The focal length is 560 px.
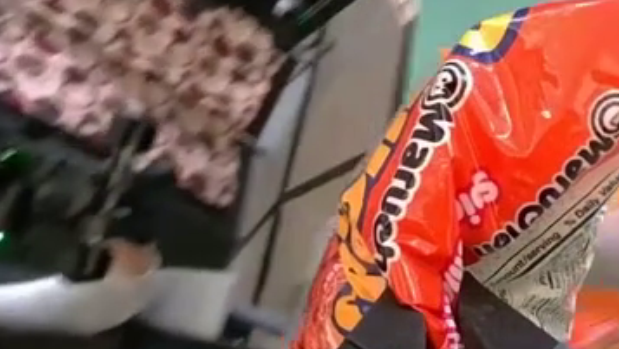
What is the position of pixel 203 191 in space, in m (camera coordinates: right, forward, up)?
(-0.536, 3.073, -0.095)

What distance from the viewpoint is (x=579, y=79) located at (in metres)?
0.094

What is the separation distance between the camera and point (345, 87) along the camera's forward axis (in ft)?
9.441

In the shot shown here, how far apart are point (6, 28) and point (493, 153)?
309.0 centimetres

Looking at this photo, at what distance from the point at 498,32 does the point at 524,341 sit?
55mm

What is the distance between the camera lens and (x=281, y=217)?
277.2 centimetres

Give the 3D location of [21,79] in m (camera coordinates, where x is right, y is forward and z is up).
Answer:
(-1.257, 2.747, 0.416)

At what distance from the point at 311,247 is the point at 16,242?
1728 mm

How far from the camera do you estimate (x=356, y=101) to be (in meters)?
2.705

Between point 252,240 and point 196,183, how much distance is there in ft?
1.420

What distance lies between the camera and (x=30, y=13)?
2.874m

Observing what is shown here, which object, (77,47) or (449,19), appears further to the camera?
(77,47)

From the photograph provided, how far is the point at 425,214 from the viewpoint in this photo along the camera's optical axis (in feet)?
0.299

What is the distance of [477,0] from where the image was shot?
1.599 feet

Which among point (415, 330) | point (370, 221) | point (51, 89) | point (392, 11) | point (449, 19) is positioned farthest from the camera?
point (51, 89)

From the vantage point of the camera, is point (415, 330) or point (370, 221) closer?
point (415, 330)

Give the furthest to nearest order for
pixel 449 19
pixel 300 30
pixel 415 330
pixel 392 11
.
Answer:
1. pixel 300 30
2. pixel 392 11
3. pixel 449 19
4. pixel 415 330

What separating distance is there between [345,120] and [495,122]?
2.613 meters

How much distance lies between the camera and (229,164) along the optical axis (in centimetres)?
326.5

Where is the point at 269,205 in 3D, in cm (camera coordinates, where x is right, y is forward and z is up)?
(-19.2, 296.1, -16.2)

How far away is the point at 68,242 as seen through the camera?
0.716 m
